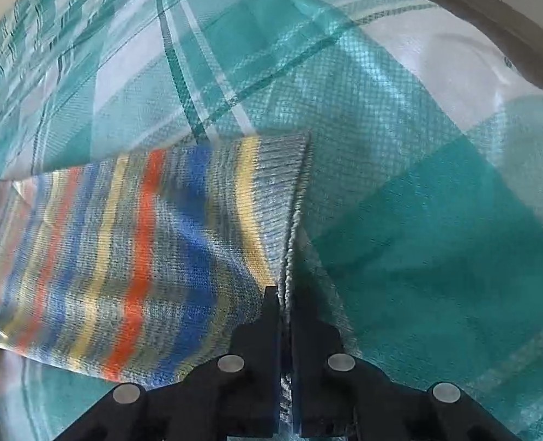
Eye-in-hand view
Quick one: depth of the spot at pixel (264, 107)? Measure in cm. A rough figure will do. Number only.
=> 14
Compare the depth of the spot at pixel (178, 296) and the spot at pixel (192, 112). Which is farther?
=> spot at pixel (192, 112)
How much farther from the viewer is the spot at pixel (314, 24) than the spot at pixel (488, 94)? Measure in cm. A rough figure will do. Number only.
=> 5
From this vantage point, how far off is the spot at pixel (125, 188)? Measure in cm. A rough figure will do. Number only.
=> 16
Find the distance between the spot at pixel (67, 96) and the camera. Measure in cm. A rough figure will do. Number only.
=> 27
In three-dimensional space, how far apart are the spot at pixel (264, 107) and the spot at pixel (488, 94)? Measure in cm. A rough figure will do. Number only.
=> 9
